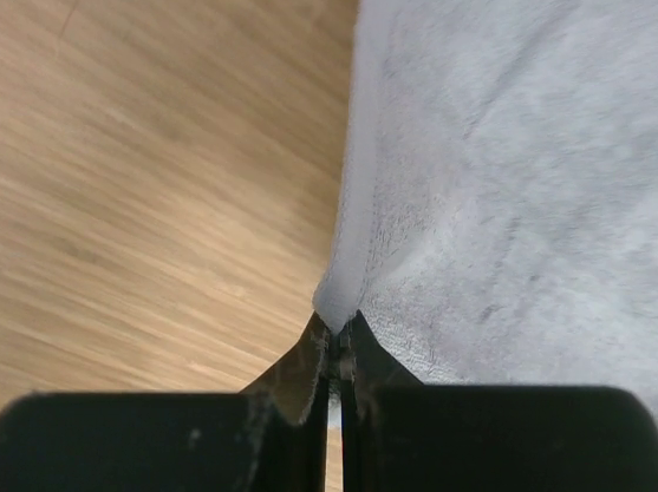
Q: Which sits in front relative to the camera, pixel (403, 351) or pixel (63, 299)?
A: pixel (63, 299)
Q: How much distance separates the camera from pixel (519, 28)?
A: 19 centimetres
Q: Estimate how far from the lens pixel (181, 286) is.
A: 22 centimetres
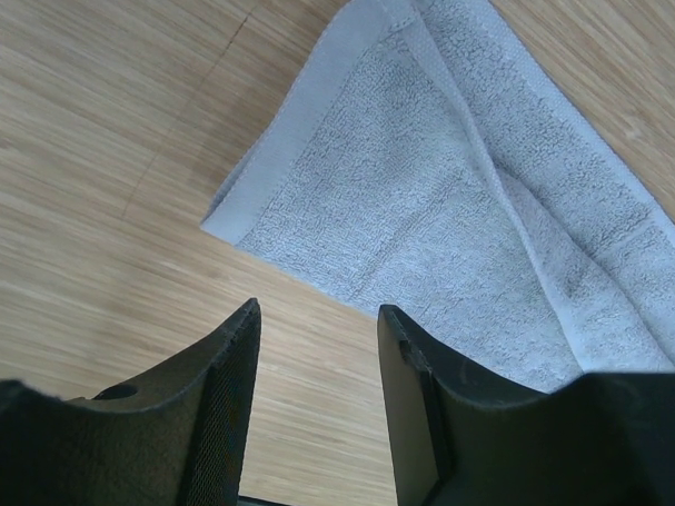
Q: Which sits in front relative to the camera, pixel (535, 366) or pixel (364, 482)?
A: pixel (535, 366)
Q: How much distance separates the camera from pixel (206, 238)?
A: 20 centimetres
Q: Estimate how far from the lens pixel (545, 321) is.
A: 24 centimetres
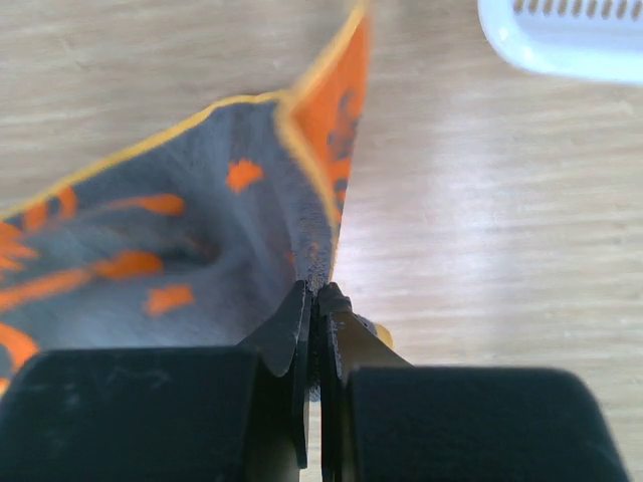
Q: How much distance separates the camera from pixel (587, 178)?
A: 30 centimetres
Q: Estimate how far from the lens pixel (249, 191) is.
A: 29 centimetres
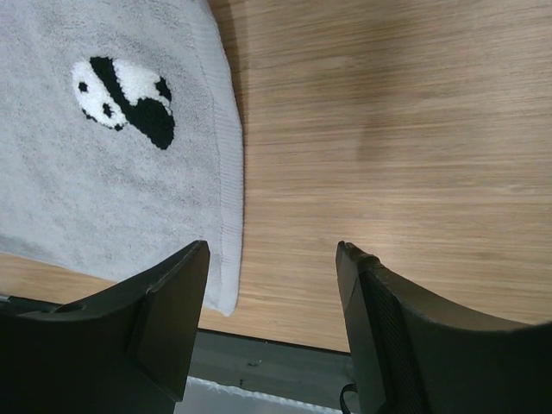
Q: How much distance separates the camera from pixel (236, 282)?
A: 27 centimetres
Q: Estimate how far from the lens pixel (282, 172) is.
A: 19 centimetres
